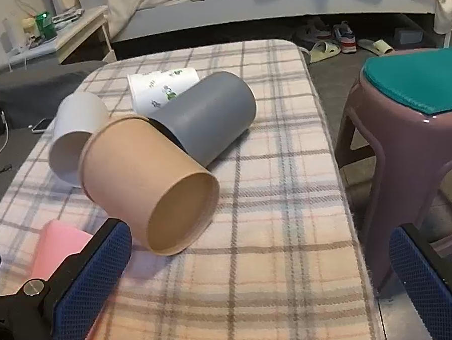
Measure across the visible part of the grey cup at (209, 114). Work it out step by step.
Real size ≈ 6.6 cm
Opposite edges: (186, 90), (234, 141)
Size in the image = √((234 - 186)² + (141 - 90)²) = 70 px
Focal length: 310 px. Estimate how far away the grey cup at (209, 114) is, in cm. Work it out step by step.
Distance = focal length × real size / size in the image = 310 × 6.6 / 70 = 29.2 cm
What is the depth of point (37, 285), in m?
0.060
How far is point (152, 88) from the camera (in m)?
0.326
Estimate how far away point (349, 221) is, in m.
0.234
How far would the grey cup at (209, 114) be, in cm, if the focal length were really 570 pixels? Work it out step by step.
Distance = focal length × real size / size in the image = 570 × 6.6 / 70 = 53.7 cm
